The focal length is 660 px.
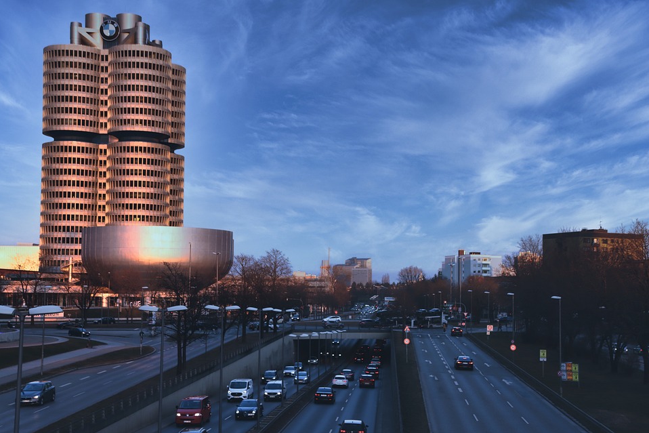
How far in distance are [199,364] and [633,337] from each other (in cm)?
4436

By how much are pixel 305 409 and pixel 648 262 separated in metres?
36.2

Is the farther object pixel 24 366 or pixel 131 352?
pixel 131 352

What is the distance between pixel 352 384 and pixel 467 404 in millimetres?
23637

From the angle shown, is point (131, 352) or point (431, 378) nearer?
point (431, 378)

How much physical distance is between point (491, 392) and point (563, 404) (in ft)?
28.7

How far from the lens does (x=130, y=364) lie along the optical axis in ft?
233

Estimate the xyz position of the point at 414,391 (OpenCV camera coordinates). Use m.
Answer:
(7.88, 15.24, 57.62)

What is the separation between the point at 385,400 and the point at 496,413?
14812 mm

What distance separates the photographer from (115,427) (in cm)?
3824

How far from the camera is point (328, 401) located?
5740 centimetres

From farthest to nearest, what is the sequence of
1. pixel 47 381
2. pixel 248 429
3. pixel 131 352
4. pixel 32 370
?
pixel 131 352 → pixel 32 370 → pixel 47 381 → pixel 248 429

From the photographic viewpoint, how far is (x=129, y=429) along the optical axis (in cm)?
4052

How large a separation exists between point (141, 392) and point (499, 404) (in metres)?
27.8

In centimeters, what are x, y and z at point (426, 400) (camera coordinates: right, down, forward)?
(831, 1502, 5387)

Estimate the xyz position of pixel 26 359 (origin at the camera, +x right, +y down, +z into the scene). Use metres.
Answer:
(-30.33, 14.53, 67.18)

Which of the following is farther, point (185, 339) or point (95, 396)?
point (185, 339)

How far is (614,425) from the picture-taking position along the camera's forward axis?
1725 inches

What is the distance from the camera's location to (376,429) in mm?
46617

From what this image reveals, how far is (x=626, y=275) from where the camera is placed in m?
71.6

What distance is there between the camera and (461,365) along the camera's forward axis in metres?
72.5

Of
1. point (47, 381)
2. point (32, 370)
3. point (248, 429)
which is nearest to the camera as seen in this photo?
point (248, 429)

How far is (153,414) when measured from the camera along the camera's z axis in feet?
147
